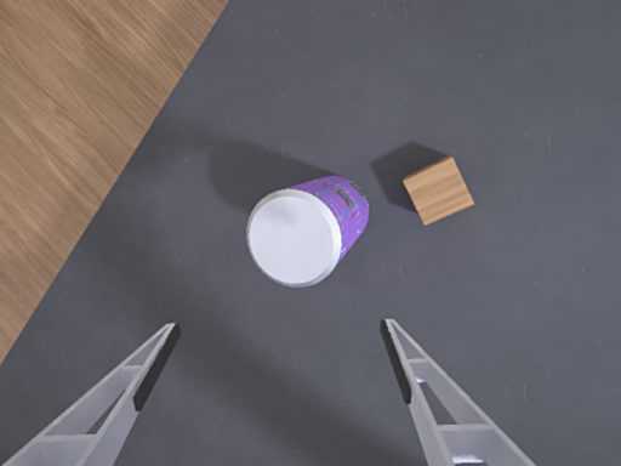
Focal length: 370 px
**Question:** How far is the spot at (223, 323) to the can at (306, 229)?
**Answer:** 235 millimetres

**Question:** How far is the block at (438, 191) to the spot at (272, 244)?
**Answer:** 133 millimetres

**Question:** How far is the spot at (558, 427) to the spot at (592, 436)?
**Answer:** 26 millimetres

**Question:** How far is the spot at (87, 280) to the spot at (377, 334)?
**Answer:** 368 millimetres

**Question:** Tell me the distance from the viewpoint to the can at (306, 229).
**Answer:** 233 millimetres

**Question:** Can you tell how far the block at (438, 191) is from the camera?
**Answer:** 279 millimetres

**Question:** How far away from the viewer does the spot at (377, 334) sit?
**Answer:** 366 millimetres

